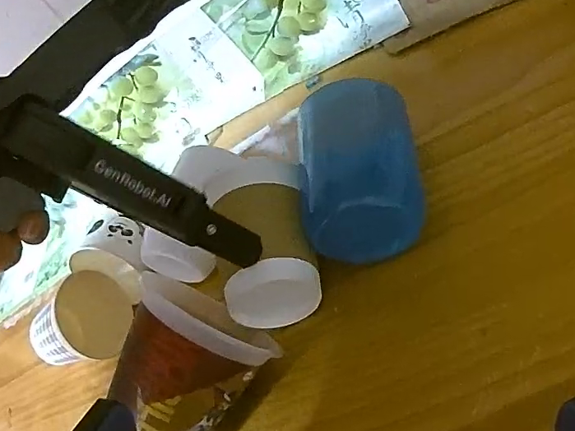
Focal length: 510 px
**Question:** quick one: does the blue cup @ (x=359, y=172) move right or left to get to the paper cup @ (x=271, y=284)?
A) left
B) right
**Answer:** A

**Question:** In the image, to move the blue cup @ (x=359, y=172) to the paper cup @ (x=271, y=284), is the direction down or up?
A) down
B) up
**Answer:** A

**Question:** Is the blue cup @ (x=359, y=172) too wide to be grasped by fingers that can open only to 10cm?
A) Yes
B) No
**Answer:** B

